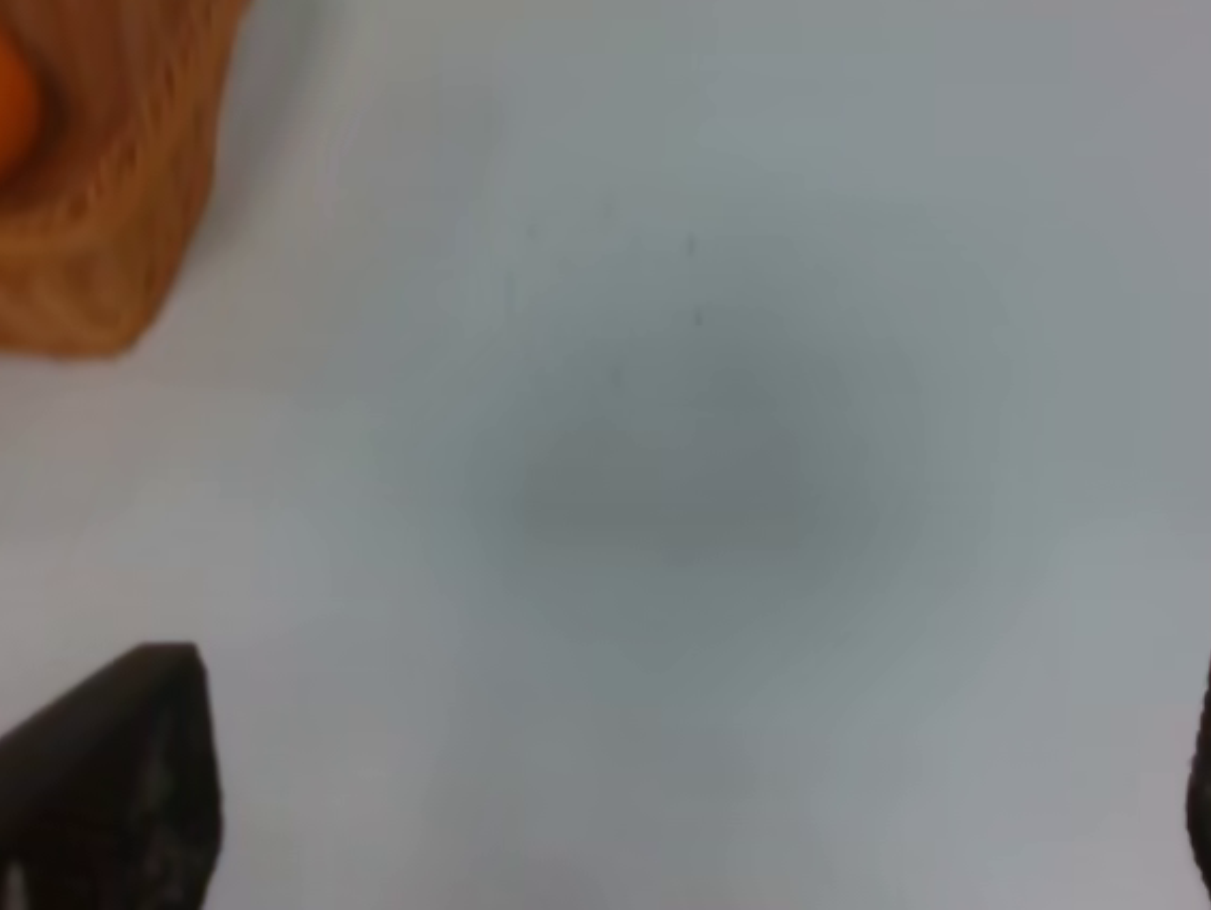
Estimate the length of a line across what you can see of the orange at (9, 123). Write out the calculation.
Real size ≈ 5.6 cm
Edges: (9, 37), (9, 176)
Size in the image = 176 − 37 = 139 px
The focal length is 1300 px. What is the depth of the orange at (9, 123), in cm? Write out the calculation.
Distance from the camera = focal length × real size ÷ size in the image = 1300 × 5.6 ÷ 139 = 52.4 cm
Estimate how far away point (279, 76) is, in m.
0.599
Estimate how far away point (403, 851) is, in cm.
37.9
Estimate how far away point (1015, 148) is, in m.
0.580
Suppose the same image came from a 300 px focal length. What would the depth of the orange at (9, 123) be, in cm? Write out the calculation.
Distance from the camera = focal length × real size ÷ size in the image = 300 × 5.6 ÷ 139 = 12.1 cm
